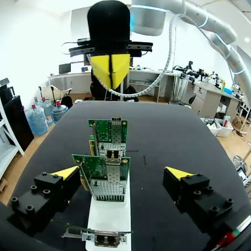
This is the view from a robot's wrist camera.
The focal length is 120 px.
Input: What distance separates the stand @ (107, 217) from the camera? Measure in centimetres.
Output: 16.5 centimeters
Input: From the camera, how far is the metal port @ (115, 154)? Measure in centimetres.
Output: 10.9 centimeters
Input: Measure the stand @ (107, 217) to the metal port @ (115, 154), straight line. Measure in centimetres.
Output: 15.6 centimeters
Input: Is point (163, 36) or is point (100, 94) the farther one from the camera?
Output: point (163, 36)
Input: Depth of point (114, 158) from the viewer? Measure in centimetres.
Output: 10.9 centimeters
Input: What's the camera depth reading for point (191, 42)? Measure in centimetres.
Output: 204.9 centimeters
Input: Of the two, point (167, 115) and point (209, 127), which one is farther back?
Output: point (209, 127)
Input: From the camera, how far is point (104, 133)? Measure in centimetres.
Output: 19.3 centimeters
